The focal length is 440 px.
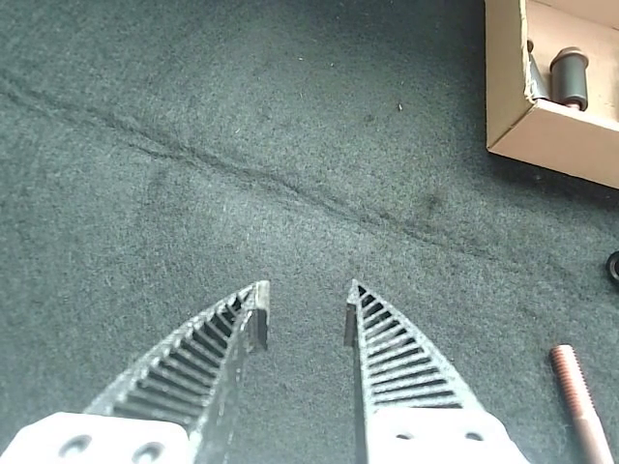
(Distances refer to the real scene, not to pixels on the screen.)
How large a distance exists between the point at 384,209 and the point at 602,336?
4.59 inches

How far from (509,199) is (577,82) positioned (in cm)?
10.1

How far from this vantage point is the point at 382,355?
97mm

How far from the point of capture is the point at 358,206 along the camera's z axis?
0.200 metres

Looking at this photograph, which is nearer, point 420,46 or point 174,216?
point 174,216

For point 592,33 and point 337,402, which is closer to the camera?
point 337,402

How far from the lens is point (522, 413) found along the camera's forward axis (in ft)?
0.585

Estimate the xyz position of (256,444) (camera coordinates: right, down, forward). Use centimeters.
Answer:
(-1.5, 7.5, 15.1)

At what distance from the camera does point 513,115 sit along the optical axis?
8.30 inches

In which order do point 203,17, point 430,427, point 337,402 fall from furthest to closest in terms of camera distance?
point 203,17, point 337,402, point 430,427

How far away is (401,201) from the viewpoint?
0.678ft

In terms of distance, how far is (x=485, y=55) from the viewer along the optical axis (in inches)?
10.41

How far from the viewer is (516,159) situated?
23.2cm

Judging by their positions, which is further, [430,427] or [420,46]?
[420,46]

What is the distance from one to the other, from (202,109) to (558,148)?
174mm

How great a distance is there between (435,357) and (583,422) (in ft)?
0.437

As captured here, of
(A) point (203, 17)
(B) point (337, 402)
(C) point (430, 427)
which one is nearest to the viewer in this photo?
(C) point (430, 427)

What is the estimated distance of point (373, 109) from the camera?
22.5cm

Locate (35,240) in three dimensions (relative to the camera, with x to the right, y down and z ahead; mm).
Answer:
(-99, 5, 165)

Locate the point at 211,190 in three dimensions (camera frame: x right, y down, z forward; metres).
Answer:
(-0.038, -0.015, 0.187)

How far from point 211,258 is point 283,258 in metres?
0.029

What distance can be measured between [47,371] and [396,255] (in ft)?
0.460

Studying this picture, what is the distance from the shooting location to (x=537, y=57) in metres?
0.275
